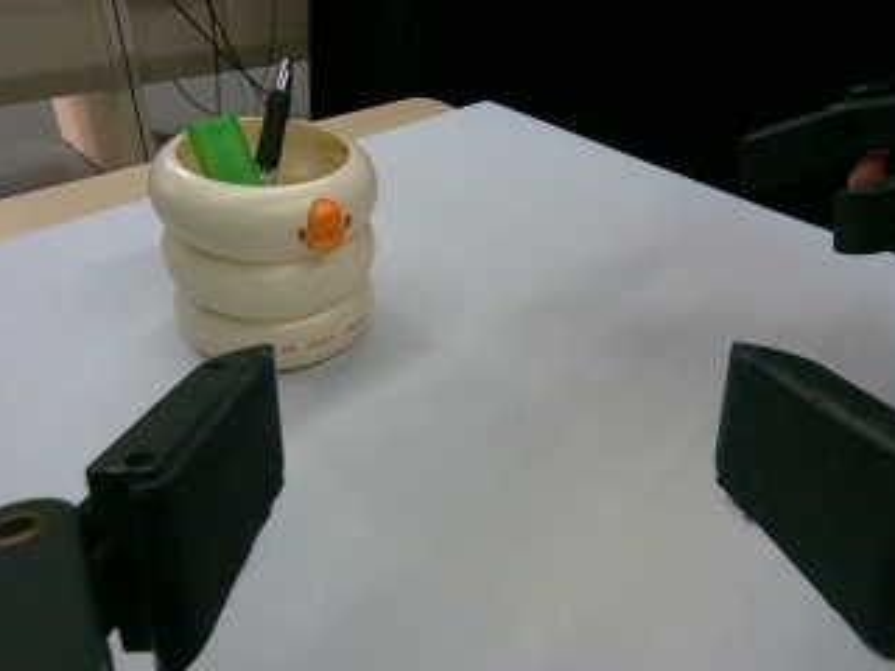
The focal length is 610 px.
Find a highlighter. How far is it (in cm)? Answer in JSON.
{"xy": [216, 132], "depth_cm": 27.8}
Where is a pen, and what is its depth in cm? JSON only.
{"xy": [269, 146], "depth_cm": 29.4}
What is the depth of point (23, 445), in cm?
25.4
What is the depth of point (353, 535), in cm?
24.0
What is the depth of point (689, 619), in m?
0.227
